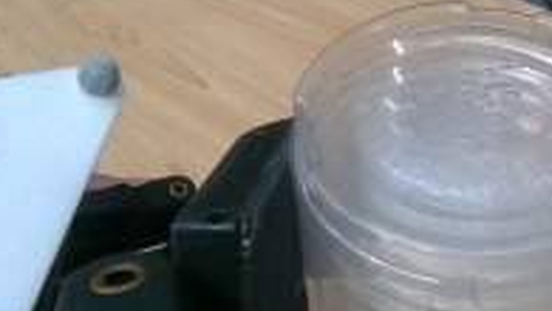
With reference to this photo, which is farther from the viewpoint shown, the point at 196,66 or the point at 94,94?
the point at 196,66

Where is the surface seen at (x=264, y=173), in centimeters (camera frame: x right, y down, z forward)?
(-0.1, 0.2, 8.4)

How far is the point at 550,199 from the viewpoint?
0.247ft

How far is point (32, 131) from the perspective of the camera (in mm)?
107

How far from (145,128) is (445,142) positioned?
30.7 centimetres

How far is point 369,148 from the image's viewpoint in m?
0.09

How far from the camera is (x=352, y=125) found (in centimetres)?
8.9

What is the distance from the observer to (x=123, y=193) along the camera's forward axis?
0.17 metres

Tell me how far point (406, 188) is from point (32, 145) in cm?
6.1

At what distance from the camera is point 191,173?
0.34m

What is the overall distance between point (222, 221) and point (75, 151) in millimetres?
43

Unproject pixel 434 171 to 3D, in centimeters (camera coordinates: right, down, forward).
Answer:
(2.1, 0.2, 8.0)

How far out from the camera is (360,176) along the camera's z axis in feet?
0.27

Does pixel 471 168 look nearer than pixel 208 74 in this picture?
Yes

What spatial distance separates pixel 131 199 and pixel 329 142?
91mm

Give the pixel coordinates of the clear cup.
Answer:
[471,210]

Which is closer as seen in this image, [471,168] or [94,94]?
[471,168]

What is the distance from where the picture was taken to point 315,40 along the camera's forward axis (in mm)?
409
